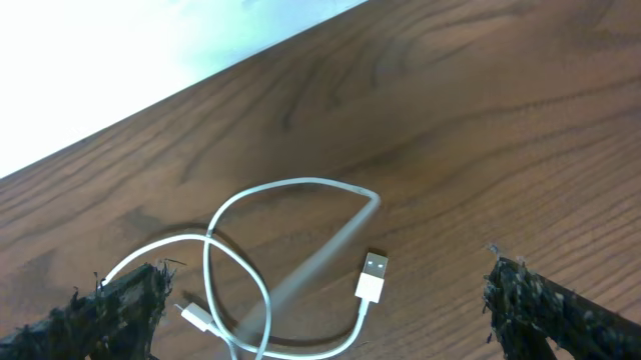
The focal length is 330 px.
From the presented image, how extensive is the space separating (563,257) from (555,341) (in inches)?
5.52

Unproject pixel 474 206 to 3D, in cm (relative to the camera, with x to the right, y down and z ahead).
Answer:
(9.4, 1.7, 19.3)

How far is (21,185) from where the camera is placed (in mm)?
219

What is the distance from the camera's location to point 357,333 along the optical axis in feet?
0.596

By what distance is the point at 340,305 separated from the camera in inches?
7.35

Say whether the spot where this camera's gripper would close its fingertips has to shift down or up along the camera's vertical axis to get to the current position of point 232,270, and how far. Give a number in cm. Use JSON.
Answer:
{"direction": "down", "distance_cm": 2.1}

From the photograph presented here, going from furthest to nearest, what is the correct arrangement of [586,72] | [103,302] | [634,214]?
1. [586,72]
2. [634,214]
3. [103,302]

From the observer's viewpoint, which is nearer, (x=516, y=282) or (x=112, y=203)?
(x=516, y=282)

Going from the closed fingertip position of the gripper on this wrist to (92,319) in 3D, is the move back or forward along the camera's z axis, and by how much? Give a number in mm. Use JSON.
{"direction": "back", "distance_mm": 32}

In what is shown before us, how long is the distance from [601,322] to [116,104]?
25.0cm

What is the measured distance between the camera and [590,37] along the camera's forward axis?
21.2 cm

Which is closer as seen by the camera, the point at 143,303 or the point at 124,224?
the point at 143,303

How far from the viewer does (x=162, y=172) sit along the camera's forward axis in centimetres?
21.3

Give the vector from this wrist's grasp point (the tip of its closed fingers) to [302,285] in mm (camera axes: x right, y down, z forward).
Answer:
(-8, 28, 96)

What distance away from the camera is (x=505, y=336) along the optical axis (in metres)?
0.088

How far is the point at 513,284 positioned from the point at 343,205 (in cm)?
11.8

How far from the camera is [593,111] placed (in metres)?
0.201

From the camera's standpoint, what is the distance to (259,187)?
206mm

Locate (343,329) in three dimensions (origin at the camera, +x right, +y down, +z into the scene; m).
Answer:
(0.014, 0.086, 0.184)

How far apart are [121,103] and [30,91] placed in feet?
0.151

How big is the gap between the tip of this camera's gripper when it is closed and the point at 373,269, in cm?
10.1

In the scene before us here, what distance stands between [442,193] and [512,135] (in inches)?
2.30

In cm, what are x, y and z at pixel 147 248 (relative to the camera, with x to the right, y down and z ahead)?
(-10.6, 4.4, 20.2)

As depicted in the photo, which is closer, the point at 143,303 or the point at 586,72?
the point at 143,303

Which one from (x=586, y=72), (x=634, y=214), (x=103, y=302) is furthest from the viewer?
(x=586, y=72)

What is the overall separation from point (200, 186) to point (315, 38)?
12.8 centimetres

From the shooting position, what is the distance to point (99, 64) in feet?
0.584
